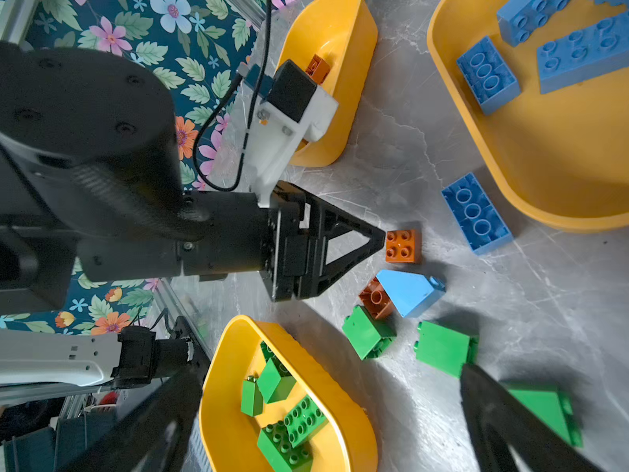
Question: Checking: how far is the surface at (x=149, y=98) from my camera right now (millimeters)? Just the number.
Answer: 111

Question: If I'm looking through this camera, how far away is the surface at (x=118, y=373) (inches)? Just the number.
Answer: 16.7

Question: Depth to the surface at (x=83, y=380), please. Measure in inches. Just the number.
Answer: 15.1

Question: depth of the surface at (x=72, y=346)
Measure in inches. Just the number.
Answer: 15.1

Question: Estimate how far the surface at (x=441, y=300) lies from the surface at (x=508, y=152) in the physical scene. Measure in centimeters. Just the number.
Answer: 14.0

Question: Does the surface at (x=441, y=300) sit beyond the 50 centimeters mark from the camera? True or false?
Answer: False

